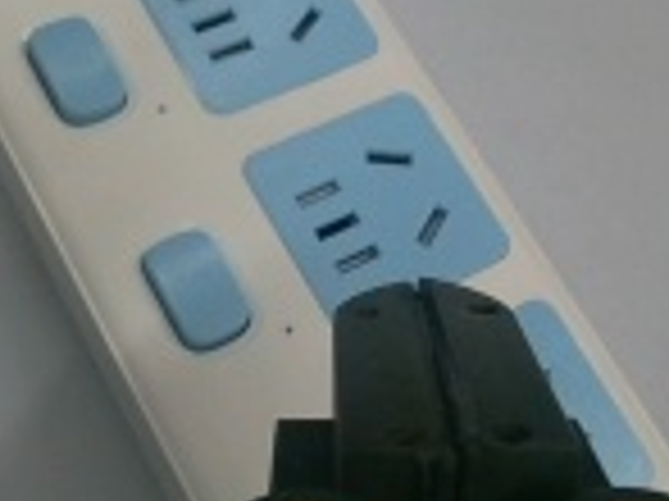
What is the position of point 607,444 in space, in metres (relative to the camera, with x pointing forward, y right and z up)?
(0.155, 0.043, -0.031)

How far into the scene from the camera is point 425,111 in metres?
0.173

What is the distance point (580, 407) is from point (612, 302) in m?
0.047

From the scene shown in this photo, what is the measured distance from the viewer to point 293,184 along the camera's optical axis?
163mm

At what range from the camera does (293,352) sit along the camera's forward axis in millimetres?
153

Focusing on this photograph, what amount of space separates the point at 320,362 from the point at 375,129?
0.042m

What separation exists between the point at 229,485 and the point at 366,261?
0.138 ft

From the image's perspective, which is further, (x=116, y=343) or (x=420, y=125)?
(x=420, y=125)

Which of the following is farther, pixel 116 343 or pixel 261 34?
pixel 261 34

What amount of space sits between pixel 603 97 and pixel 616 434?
8.9 centimetres

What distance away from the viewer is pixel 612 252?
0.666 ft

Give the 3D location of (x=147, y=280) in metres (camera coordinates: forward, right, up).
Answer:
(0.154, -0.029, -0.005)

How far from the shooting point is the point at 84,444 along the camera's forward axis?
167mm

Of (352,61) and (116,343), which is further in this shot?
(352,61)

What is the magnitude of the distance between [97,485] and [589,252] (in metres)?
0.106

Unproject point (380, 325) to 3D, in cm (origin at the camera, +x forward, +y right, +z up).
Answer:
(9.6, 0.4, -0.7)

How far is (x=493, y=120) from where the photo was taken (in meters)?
0.210

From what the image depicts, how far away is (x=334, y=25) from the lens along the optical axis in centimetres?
17.6

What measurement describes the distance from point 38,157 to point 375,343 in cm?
8.7

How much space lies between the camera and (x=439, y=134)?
17.2cm

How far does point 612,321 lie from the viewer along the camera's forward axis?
197mm
